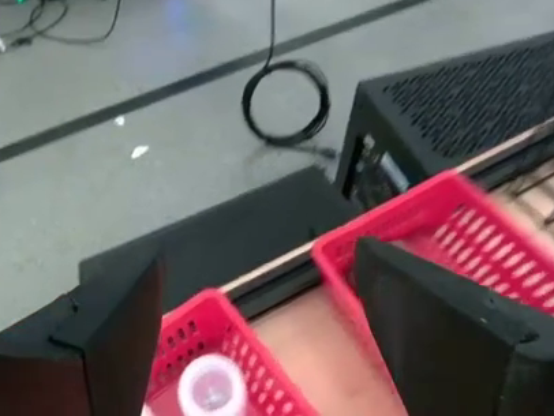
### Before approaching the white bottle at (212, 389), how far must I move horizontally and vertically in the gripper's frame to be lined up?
0.014 m left / 0.108 m down

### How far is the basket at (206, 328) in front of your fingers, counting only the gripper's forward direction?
0.107 m

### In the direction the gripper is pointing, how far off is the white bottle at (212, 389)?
0.061 m

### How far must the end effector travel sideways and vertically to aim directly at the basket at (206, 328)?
0.018 m left / 0.110 m down

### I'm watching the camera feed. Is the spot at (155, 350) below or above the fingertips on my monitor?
below

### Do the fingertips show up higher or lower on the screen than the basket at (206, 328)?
higher

